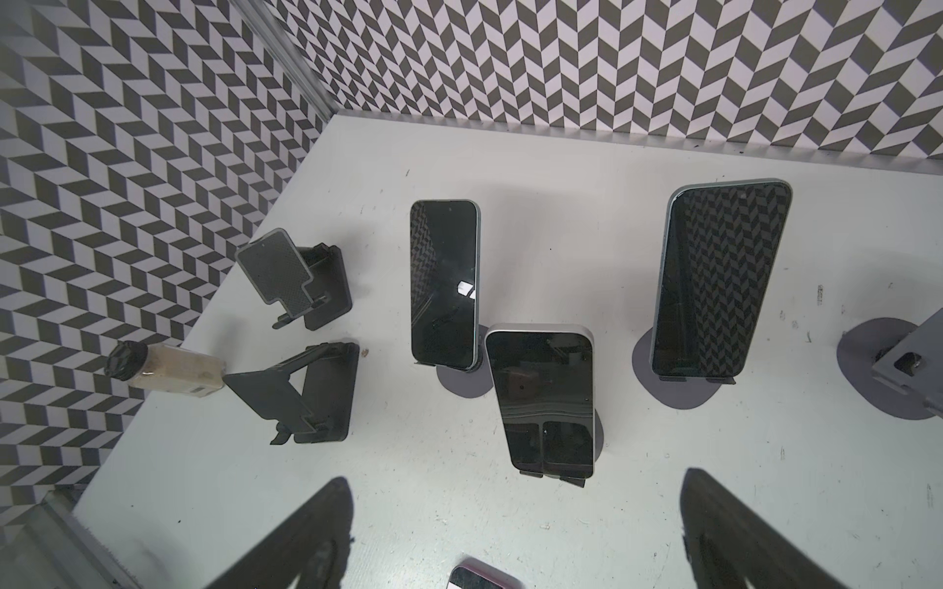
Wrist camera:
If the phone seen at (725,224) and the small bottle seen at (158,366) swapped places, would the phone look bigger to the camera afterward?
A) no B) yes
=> A
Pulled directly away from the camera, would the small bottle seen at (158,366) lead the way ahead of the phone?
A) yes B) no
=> A
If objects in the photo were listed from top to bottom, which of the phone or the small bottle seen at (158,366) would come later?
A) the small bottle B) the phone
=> A
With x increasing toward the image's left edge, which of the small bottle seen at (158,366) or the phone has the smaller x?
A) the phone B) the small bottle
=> A
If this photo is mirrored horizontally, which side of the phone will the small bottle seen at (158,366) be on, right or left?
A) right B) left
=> A
